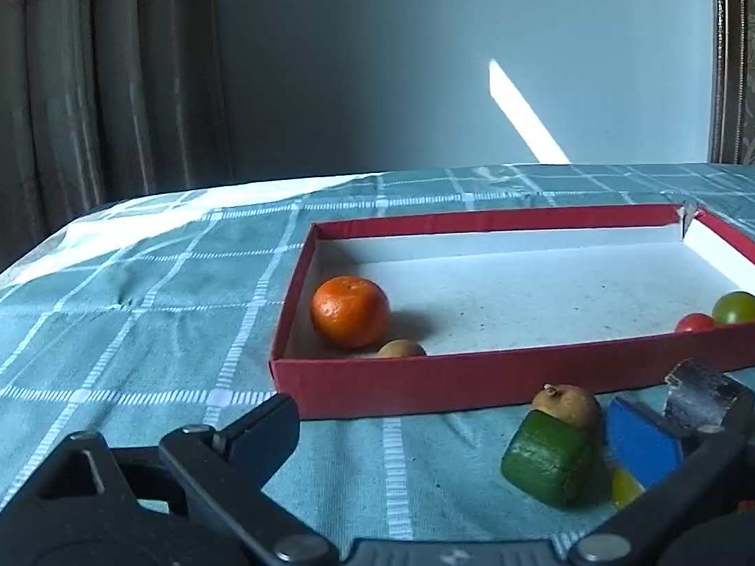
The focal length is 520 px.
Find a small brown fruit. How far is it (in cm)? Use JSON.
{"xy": [401, 349], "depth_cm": 23.9}
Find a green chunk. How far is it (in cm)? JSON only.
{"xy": [549, 458], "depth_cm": 17.4}
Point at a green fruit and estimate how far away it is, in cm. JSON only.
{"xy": [739, 308], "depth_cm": 26.3}
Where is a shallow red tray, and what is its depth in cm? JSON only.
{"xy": [538, 373], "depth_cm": 22.9}
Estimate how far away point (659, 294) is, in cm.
34.3
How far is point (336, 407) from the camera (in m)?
0.226
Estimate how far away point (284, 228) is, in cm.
47.6
